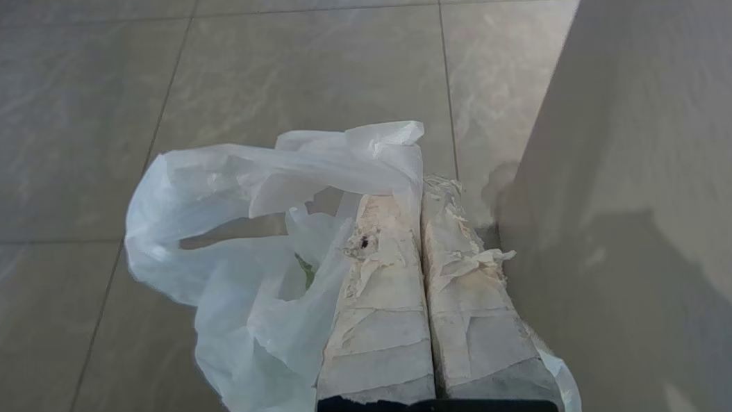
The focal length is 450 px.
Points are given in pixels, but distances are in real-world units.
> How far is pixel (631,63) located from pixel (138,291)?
Straight line: 762 mm.
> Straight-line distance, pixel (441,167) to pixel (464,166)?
About 42 mm apart.
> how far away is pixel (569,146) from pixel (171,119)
The distance is about 804 mm.
